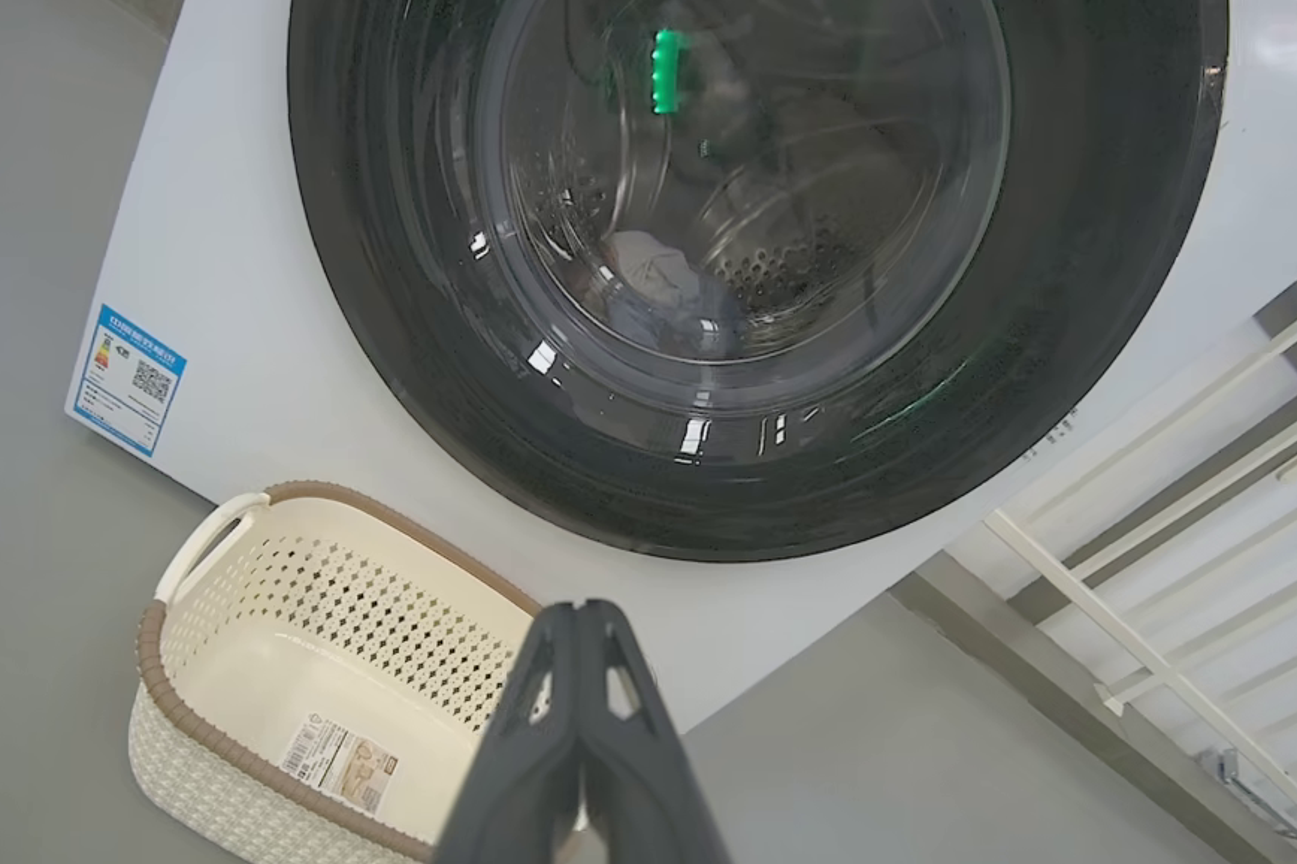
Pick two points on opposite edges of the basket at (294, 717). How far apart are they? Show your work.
True size ≈ 23.8 cm
Endpoints: (236, 853), (385, 509)
Apparent size = √((385 - 236)² + (853 - 509)²) = 375 px
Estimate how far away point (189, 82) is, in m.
0.417
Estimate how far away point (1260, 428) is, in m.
1.338
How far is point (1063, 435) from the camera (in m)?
0.466
